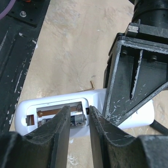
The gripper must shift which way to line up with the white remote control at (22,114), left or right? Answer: left
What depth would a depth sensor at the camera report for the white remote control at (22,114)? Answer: 6.1 inches
